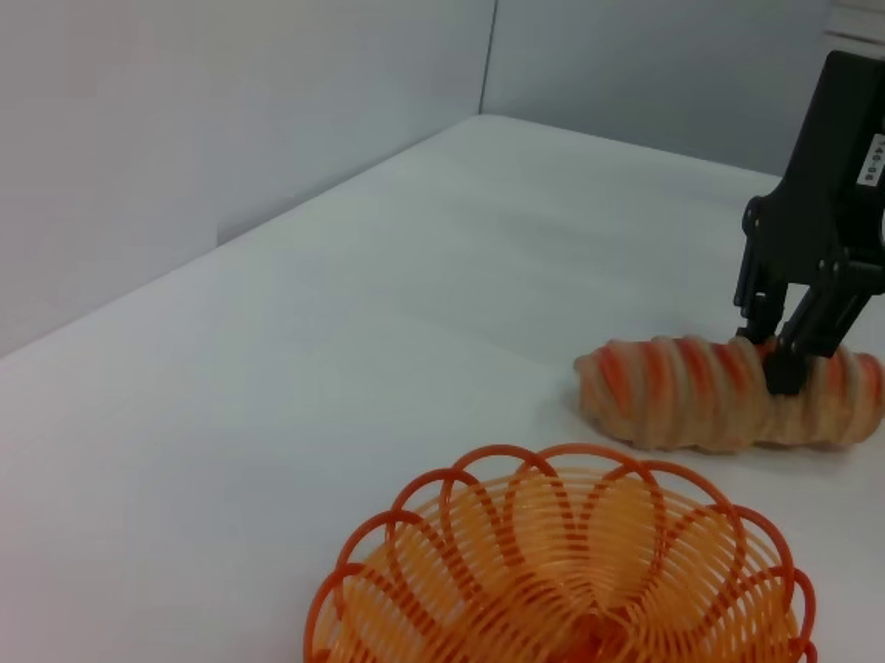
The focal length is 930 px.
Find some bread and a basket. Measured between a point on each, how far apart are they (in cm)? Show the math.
Bread: at (670, 393), depth ≈ 39.1 cm
Basket: at (562, 617), depth ≈ 30.4 cm
Gap in the image plane ≈ 9.4 cm
Depth gap = 39.1 - 30.4 = 8.7 cm
Total distance = √(gap in the image plane² + depth gap²) = √(9.4² + 8.7²) = 12.8 cm
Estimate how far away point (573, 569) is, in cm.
31.9
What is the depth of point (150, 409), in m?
0.410
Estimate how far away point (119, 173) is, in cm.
45.6
